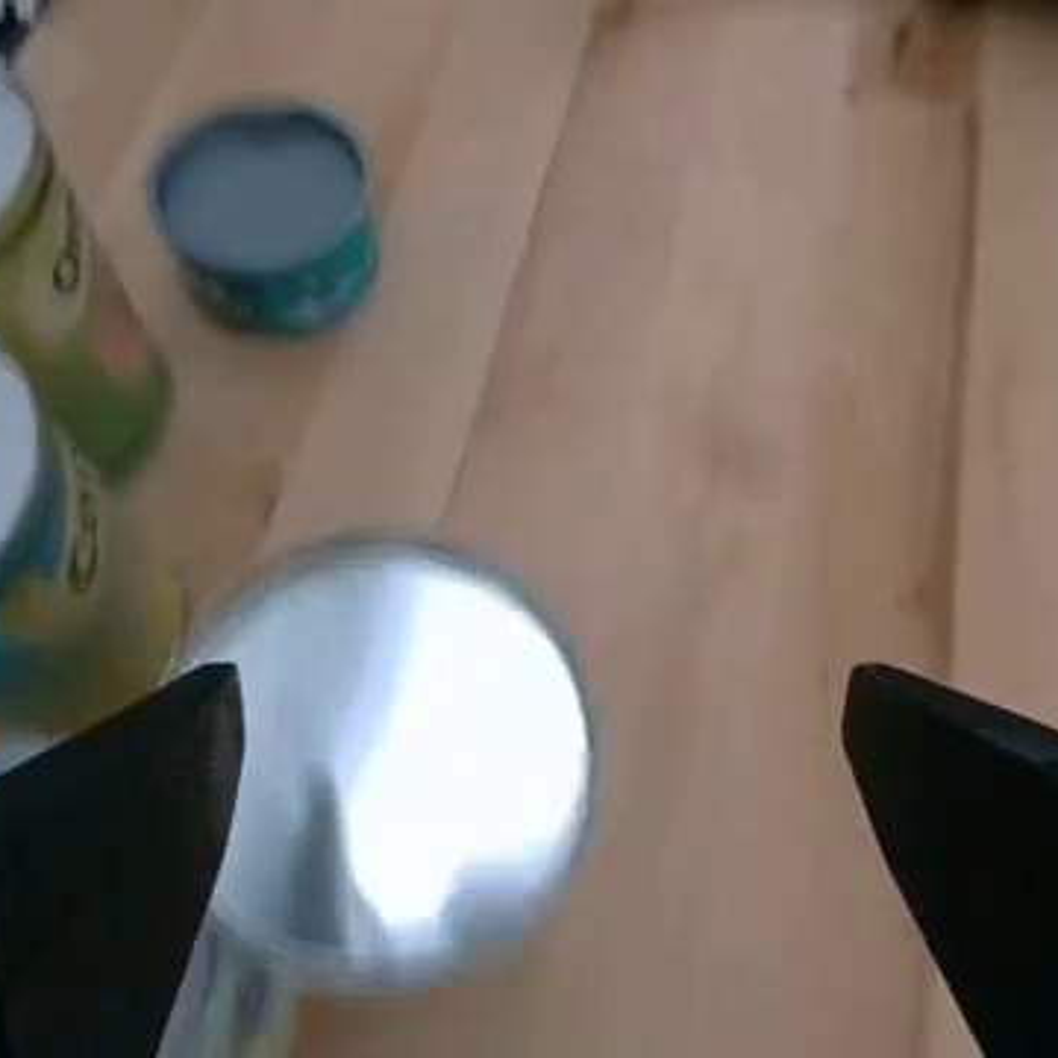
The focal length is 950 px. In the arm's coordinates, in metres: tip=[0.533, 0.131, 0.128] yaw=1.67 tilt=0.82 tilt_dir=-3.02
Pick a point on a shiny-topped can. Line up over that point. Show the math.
Shiny-topped can: at (412, 809)
Spot straight below the gripper: (546, 765)
Offset right in the image ≈ -0.020 m
Offset up in the image ≈ -0.006 m
Image right, in the arm's axes = (cos(yaw), sin(yaw)) = (cos(1.67), sin(1.67)) = (-0.099, 0.995)
Image up, in the arm's axes = (-sin(yaw), cos(yaw)) = (-0.995, -0.099)
Move = offset right × image right + offset up × image up = -0.020 × (-0.099, 0.995) + (-0.006) × (-0.995, -0.099) = (0.008, -0.019) m
New position = tip + move = (0.533, 0.131) + (0.008, -0.019) = (0.541, 0.112) m
Distance to move = √(0.008² + (-0.019)²) = 0.021 m
Lined up to begin with (within 0.02 m)? 0.021 ≥ 0.02, so no
